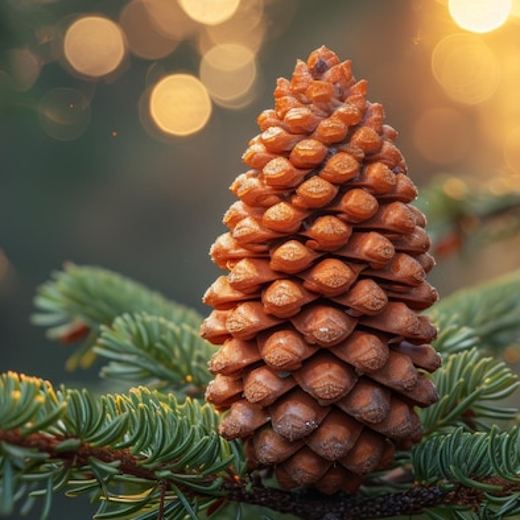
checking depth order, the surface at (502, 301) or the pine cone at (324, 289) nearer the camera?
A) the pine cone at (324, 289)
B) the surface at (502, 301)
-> A) the pine cone at (324, 289)
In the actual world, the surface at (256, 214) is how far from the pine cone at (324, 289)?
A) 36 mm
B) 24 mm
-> B) 24 mm
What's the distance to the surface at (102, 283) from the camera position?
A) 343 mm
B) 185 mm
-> A) 343 mm
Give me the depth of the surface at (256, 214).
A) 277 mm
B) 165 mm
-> A) 277 mm
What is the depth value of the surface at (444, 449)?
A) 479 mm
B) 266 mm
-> B) 266 mm
